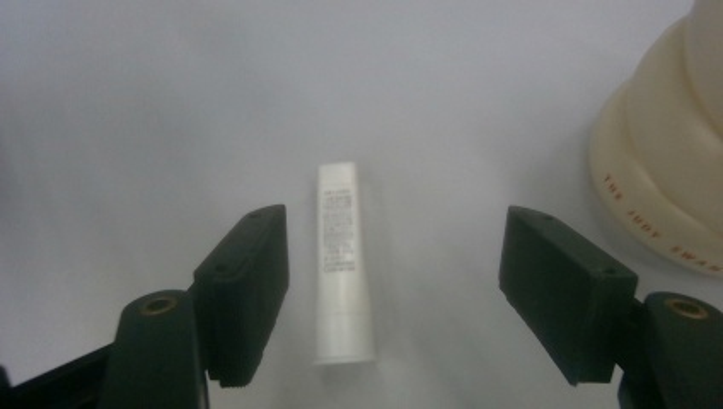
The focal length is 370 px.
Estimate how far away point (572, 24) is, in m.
0.214
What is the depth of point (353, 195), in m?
0.166
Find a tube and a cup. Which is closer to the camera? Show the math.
Tube: pixel (343, 259), depth ~ 15.4 cm
Cup: pixel (665, 161), depth ~ 12.8 cm
Compare the depths: 12.8 < 15.4
Closer to the camera: cup
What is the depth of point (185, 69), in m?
0.232
